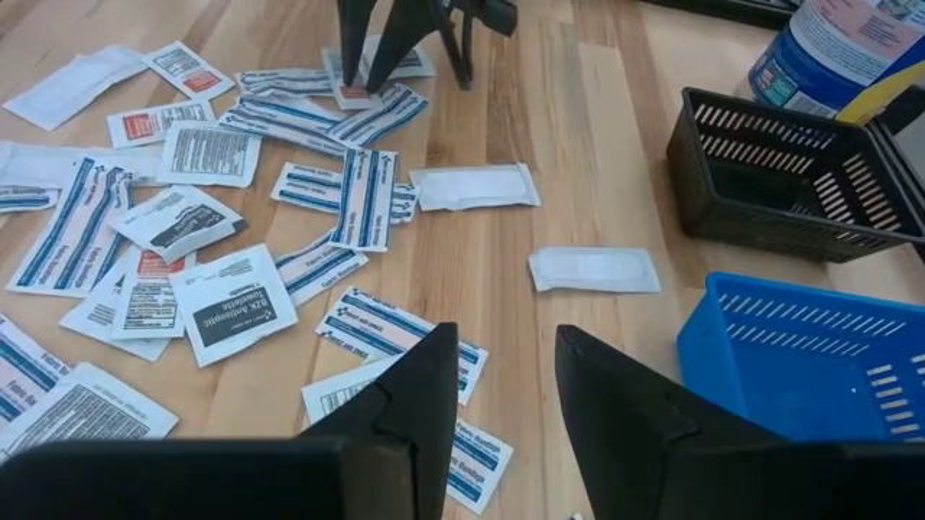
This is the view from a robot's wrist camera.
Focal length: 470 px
closer object to fingertips the thin white packet at (x=614, y=269) vs the long plain white packet at (x=49, y=103) - the thin white packet
